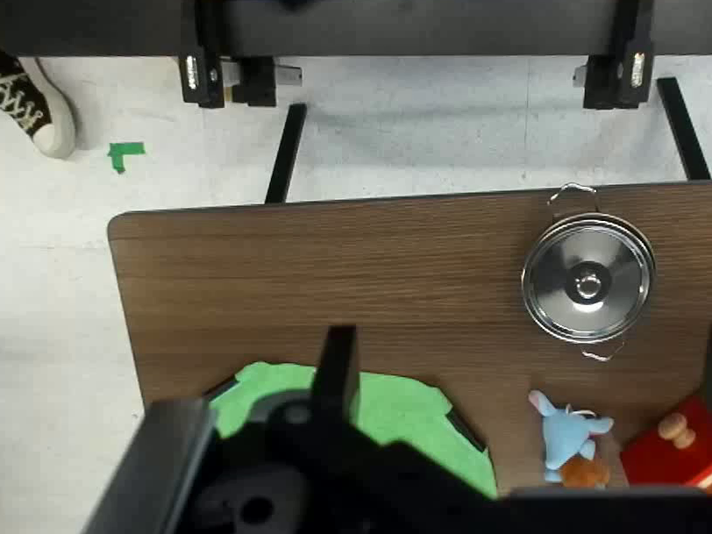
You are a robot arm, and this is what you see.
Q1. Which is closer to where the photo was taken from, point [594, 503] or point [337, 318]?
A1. Point [594, 503] sits closer.

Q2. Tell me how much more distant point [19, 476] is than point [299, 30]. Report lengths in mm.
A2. About 1087 millimetres further away.

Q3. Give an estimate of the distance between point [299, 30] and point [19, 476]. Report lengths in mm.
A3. Roughly 1488 millimetres.

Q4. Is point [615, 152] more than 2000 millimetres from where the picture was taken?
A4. nope

